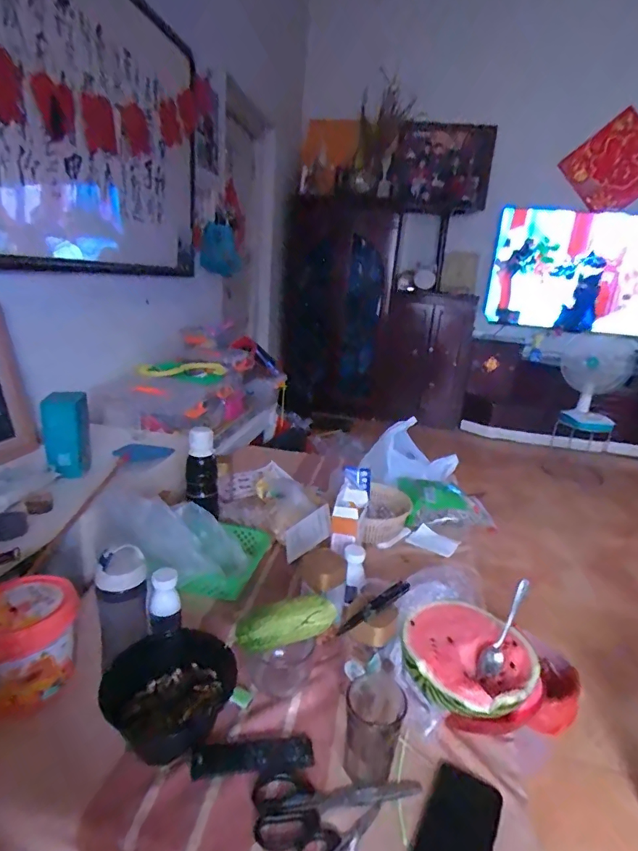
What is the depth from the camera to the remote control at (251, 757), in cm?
58.3
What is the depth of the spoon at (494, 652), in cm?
66.7
